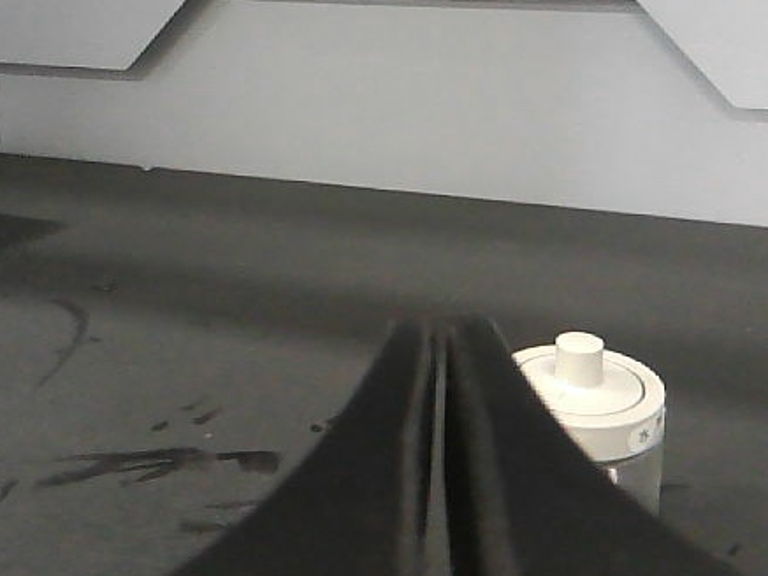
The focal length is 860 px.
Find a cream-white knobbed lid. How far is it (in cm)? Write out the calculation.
Pixel: (603, 396)
Edges: (559, 338), (649, 448)
Size in the image = sqrt((649 - 559)**2 + (448 - 338)**2) = 142 px
Actual size ~ 6.1 cm
Distance = focal length * actual size / size in the image = 860 * 6.1 / 142 = 36.9 cm
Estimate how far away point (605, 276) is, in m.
0.77
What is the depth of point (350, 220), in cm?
92.0
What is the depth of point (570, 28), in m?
0.93
